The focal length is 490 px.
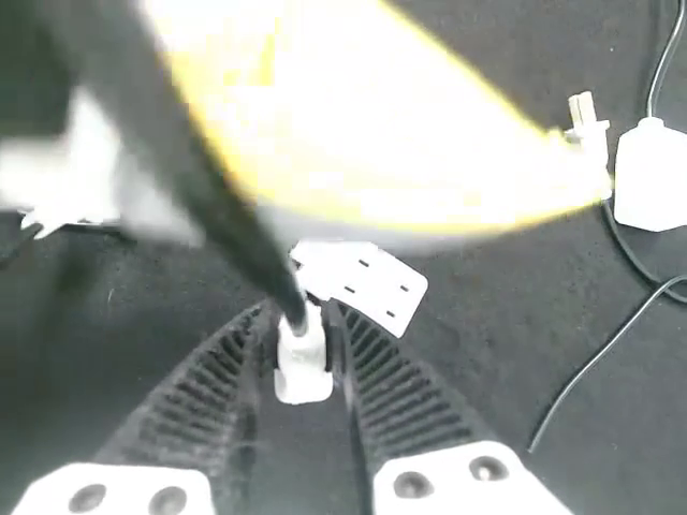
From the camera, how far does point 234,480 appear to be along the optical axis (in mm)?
83

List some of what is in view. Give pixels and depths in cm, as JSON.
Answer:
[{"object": "white plug", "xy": [302, 370], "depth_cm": 12.4}, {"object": "slotted socket", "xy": [360, 281], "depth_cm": 21.2}]

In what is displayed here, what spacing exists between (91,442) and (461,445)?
16.0 cm

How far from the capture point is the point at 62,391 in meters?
0.19

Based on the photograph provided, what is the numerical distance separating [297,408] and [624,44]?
25.7 centimetres

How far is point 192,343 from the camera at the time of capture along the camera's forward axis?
19.9 cm

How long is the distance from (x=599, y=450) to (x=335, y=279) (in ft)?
0.50

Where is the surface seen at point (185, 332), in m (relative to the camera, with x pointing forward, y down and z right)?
(0.199, 0.033, -0.062)

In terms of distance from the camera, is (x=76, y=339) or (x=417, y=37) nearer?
(x=76, y=339)

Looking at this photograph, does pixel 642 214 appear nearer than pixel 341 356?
No

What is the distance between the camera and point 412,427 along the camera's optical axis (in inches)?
3.41

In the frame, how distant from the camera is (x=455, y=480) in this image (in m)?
0.07

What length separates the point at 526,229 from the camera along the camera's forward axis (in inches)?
9.42

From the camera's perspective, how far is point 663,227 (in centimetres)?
24.5

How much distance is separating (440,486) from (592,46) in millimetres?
266

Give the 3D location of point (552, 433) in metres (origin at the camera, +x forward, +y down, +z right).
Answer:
(0.230, 0.086, 0.101)

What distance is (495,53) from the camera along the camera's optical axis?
247 millimetres

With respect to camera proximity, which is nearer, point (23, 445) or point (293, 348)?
point (293, 348)
